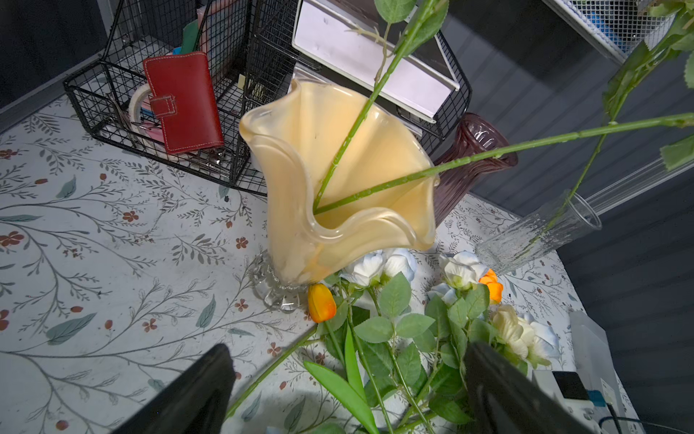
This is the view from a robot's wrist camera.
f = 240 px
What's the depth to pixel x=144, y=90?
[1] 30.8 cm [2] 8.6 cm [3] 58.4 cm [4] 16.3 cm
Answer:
[1]
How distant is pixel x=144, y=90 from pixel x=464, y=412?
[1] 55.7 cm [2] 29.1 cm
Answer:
[1]
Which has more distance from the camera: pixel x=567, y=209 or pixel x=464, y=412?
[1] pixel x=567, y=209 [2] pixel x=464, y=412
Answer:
[1]
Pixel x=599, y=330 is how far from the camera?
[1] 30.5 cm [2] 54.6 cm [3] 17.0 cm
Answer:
[2]
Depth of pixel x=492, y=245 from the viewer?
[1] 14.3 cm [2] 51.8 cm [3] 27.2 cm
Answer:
[2]
